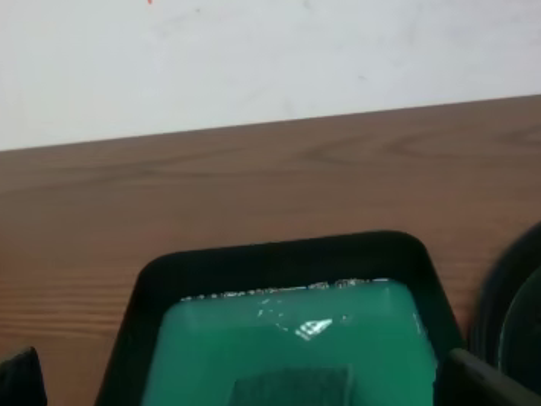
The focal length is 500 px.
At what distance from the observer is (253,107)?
609 millimetres

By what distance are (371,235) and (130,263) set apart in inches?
7.98

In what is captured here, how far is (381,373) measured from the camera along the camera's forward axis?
11.14 inches

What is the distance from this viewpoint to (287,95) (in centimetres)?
59.7

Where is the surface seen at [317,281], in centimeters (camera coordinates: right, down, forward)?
(3.2, 5.4, 34.7)

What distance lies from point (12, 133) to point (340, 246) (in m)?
0.526

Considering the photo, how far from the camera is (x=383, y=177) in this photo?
470 millimetres

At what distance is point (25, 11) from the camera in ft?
1.849

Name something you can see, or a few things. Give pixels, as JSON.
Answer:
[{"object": "green rectangular sponge tray", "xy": [281, 367]}]

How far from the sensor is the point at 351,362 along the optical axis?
29.1 cm

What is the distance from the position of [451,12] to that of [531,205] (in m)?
0.241

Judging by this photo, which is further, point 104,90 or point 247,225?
point 104,90

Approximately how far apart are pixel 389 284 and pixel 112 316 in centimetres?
19.9

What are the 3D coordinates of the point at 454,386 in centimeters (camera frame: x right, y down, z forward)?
(3.3, 3.3, 9.0)

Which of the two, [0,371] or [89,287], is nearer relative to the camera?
[0,371]

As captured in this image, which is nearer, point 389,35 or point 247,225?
point 247,225

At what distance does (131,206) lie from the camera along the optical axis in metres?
0.490

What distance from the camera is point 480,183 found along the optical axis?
44.0 cm
